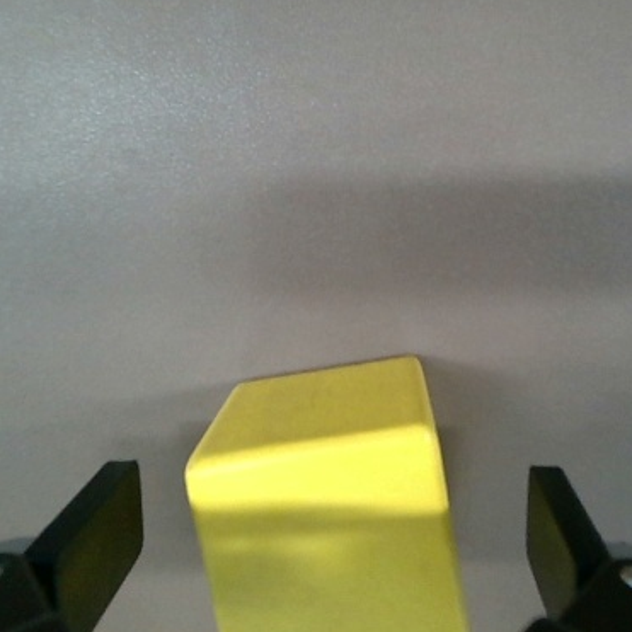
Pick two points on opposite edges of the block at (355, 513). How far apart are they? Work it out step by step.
Physical size ≈ 4.9 cm
Opposite edges: (200, 539), (447, 499)
Size in pixels = √((447 - 200)² + (539 - 499)²) = 250 px
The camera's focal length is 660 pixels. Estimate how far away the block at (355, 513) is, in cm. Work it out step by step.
Distance = focal length × physical size / size in pixels = 660 × 4.9 / 250 = 12.9 cm
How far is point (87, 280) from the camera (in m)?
0.17
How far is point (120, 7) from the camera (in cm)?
16.3
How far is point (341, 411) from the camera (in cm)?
14.1
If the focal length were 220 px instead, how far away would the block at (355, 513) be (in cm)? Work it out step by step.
Distance = focal length × physical size / size in pixels = 220 × 4.9 / 250 = 4.3 cm
